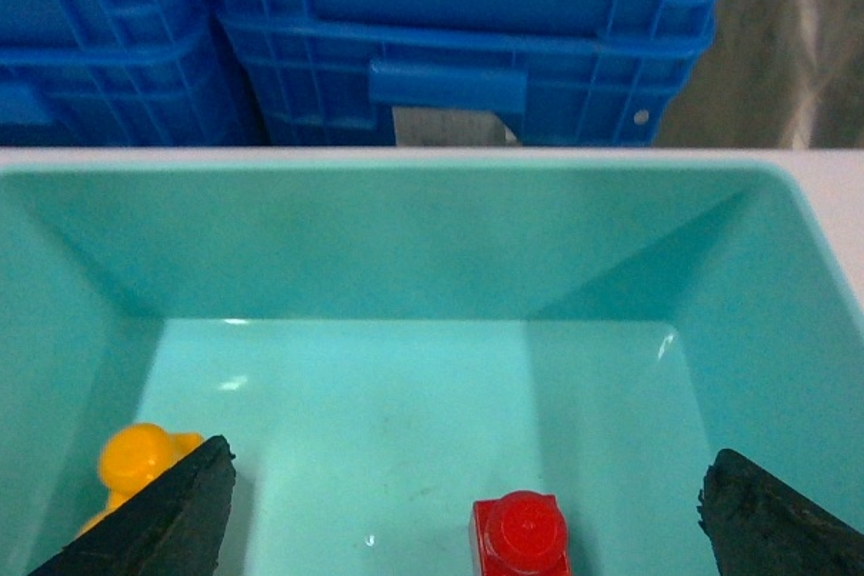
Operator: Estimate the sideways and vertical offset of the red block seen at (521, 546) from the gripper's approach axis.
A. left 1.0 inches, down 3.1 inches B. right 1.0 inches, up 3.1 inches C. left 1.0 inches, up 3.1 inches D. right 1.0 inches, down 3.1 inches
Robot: D
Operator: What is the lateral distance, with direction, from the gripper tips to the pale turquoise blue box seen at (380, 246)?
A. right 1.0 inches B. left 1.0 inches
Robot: B
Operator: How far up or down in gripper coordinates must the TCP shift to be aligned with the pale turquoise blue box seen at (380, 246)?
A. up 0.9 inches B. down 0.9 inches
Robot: B
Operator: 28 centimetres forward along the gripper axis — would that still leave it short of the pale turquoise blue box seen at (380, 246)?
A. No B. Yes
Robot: A
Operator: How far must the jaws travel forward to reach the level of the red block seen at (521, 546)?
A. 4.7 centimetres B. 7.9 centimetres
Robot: A
